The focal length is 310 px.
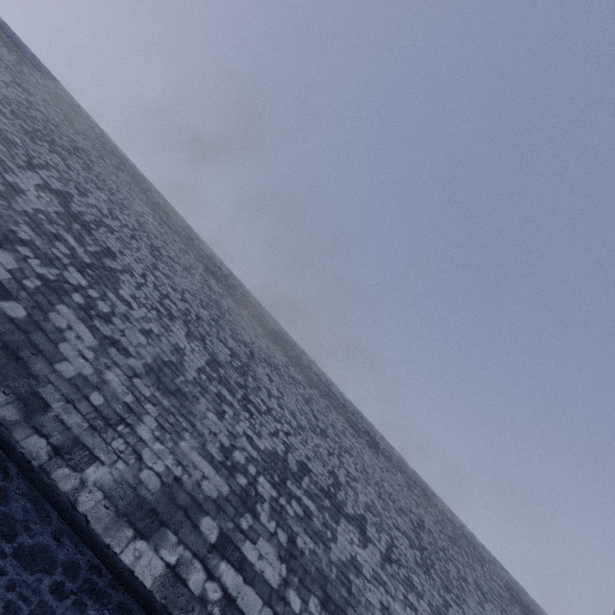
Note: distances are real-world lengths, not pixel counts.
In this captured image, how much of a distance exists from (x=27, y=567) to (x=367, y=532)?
6.56 m

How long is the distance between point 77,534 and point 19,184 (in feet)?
23.5

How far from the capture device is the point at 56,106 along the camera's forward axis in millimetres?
11125

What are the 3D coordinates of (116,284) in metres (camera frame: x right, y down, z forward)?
(-4.29, -0.51, 6.91)

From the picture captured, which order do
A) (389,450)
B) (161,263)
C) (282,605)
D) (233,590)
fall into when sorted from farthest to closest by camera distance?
1. (389,450)
2. (161,263)
3. (282,605)
4. (233,590)

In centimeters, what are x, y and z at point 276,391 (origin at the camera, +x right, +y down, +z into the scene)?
(-91, 246, 901)

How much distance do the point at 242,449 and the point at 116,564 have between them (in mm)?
2869

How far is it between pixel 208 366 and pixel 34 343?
3419mm

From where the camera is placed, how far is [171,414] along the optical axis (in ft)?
18.3

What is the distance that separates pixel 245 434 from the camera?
21.9 feet

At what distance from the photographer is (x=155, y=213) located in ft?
37.1

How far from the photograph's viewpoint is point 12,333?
14.6ft

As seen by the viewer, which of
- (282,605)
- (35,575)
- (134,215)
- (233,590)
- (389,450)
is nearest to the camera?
(35,575)

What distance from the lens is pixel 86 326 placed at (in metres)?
5.51

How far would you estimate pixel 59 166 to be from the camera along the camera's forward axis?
8461 millimetres

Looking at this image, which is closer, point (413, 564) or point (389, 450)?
point (413, 564)

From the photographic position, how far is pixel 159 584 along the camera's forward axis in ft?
12.1

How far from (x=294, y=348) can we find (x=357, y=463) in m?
4.62

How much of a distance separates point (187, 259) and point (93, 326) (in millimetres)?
5502

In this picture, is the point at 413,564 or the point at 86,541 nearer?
the point at 86,541

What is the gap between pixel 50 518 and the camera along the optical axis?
12.0 feet

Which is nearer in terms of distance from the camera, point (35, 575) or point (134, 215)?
point (35, 575)

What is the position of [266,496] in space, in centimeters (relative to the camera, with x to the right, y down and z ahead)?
(-78, 361, 587)
